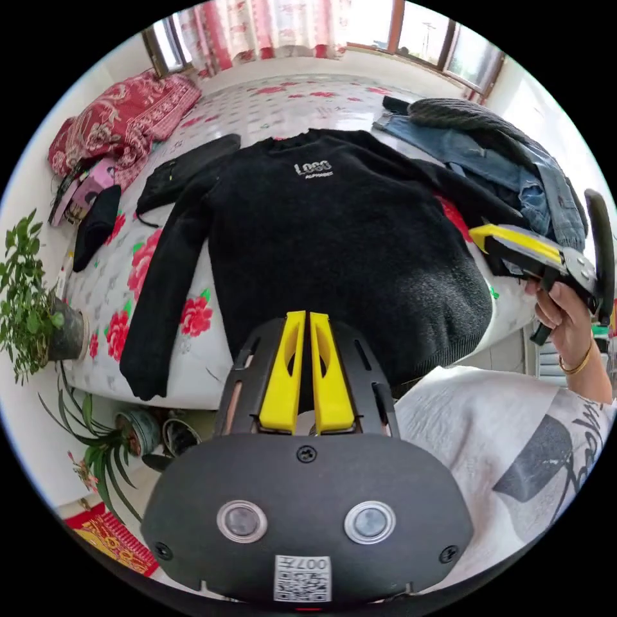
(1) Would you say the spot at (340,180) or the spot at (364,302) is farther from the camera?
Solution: the spot at (340,180)
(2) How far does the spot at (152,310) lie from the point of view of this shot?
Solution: about 246 mm
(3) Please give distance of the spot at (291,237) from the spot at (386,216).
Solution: about 182 mm
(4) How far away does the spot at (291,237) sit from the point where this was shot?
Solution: about 288 mm
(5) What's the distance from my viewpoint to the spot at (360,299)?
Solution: about 265 mm
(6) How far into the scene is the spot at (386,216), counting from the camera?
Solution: about 292 mm
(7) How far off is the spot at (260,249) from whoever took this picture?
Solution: about 286 mm
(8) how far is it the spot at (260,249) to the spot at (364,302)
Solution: about 191 mm
